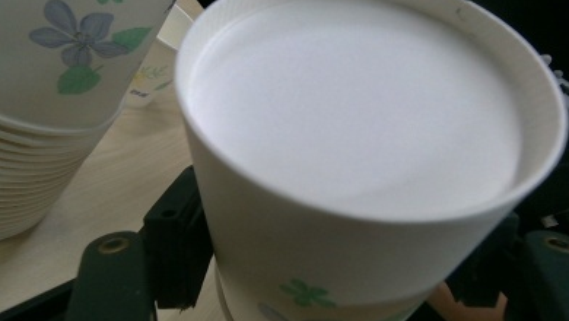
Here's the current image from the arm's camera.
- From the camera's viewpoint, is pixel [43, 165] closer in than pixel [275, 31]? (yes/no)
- No.
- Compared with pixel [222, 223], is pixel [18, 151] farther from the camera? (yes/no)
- Yes.
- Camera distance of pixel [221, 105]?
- Approximately 55 mm.
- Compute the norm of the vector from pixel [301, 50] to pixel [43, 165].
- Approximately 124 mm.
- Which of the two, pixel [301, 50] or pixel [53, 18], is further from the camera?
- Pixel [53, 18].
